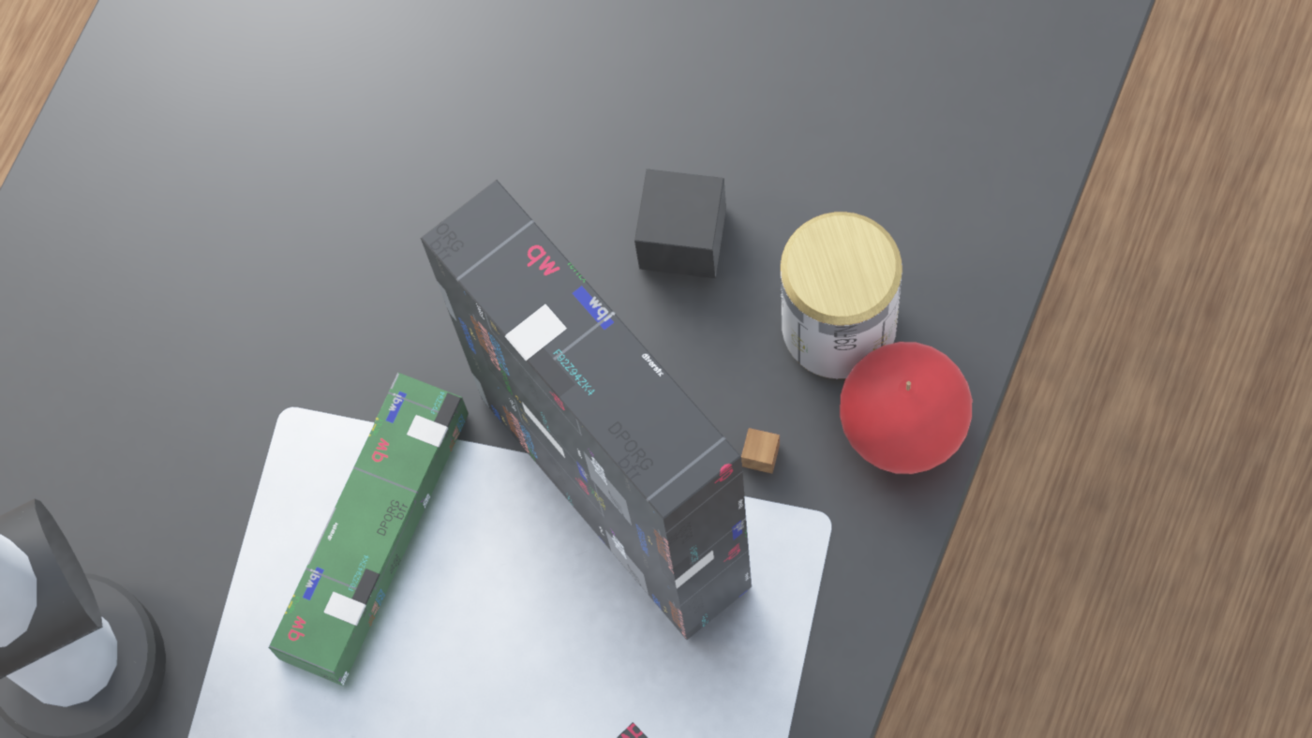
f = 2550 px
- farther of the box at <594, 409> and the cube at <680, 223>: the cube
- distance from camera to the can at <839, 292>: 1.55 m
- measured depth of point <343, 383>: 1.67 m
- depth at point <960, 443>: 1.59 m
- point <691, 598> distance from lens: 1.52 m
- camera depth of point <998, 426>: 2.43 m
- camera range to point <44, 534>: 1.41 m
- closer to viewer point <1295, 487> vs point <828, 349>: point <828, 349>
